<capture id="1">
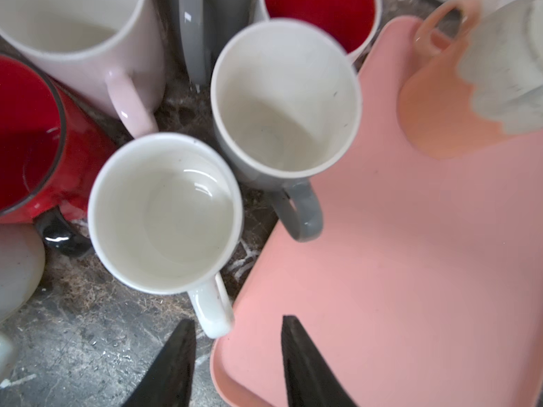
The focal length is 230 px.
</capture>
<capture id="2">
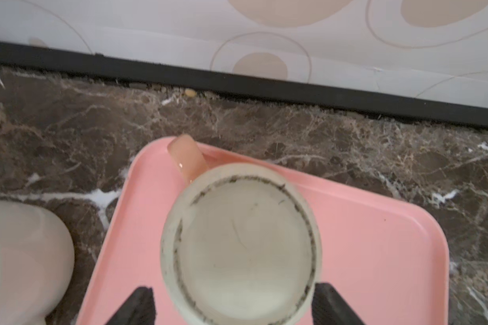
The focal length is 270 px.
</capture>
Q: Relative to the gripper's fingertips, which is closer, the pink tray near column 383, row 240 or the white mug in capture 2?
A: The white mug
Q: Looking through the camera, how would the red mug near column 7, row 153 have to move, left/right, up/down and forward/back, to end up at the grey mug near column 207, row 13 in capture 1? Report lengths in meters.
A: 0.157 m to the right, 0.073 m up, 0.037 m back
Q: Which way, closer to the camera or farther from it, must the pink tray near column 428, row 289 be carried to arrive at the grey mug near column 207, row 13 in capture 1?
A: Closer
